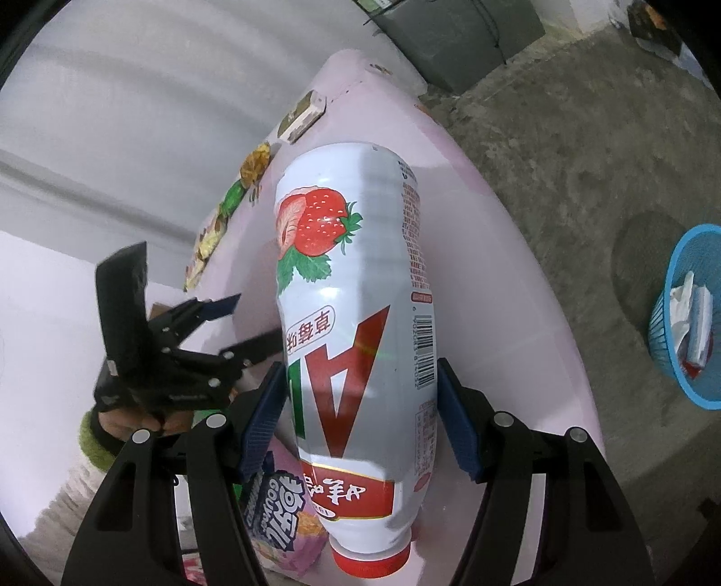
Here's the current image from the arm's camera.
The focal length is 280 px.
From the camera's point of view, is the strawberry drink bottle near (356,316) or the snack packet near (280,510) farther away?
The snack packet is further away.
does the spot at (382,235) sit closer to the lens than the spot at (585,287) does
Yep
Could you estimate how far the spot at (247,495) is from the camera? No need to be exact.
Somewhere near 19 cm.
Give me the difference in range between the spot at (174,235) and the spot at (375,398), the first being farther. No need to be exact.
About 109 cm further away.
How far is the spot at (348,159) from me, looking through this camera? No need to be exact.
Around 9 cm.
How far from the camera would you say the spot at (160,262) is? No need to be exact.
Roughly 111 cm.
